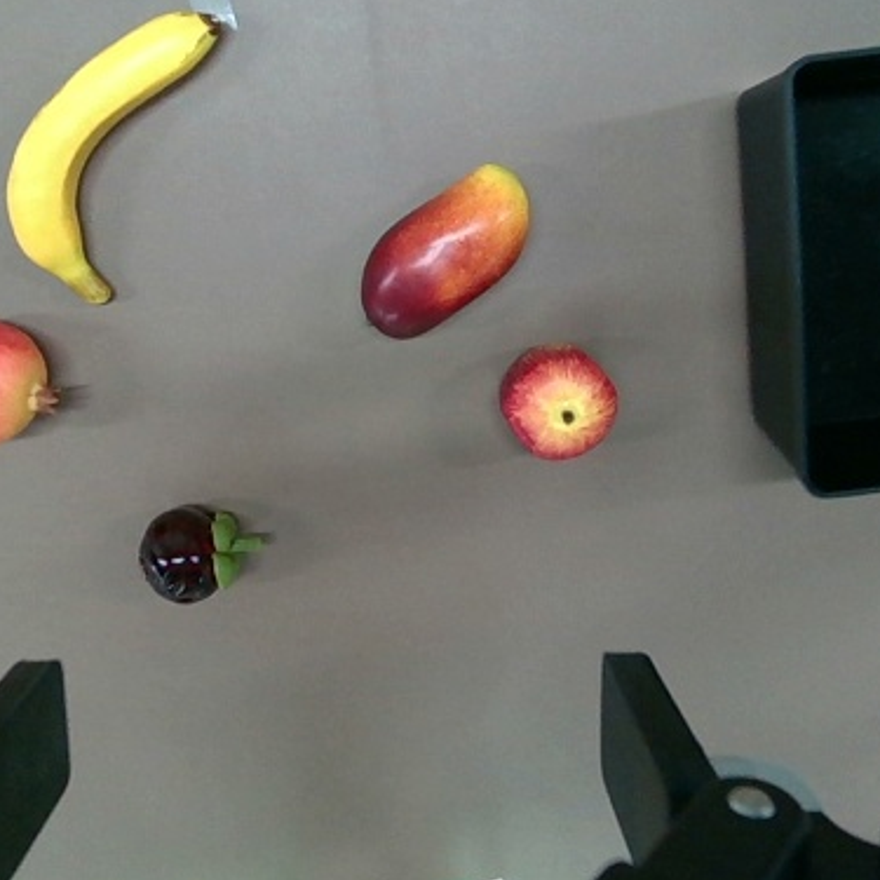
In the image, the sideways direction away from the banana for the gripper is right.
Looking at the gripper, you'd find the apple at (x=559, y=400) off to the right in this shot.
Sliding the banana over to the apple would move it in the image in this vertical direction: down.
